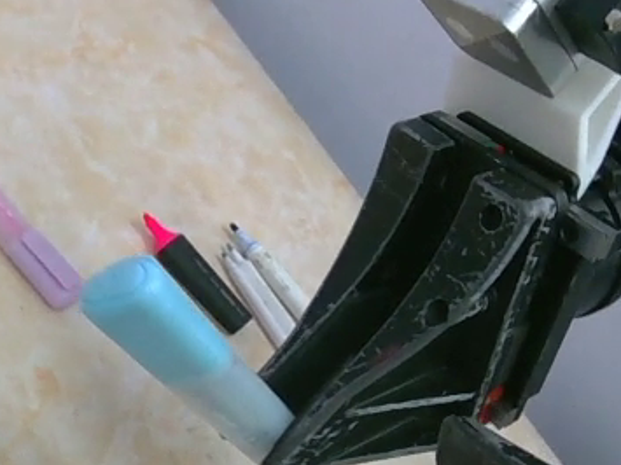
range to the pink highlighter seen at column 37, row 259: 16.5 inches
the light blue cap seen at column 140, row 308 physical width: 0.8 inches
